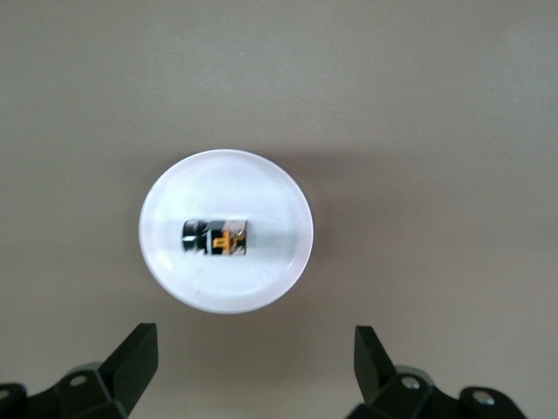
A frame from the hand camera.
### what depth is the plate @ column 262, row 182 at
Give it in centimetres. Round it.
36cm

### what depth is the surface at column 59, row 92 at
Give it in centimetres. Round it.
33cm

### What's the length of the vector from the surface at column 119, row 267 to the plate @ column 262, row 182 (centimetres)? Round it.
19cm

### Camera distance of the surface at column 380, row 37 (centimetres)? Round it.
34cm

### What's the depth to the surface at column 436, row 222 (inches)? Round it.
15in

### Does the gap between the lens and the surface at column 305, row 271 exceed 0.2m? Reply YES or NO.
YES

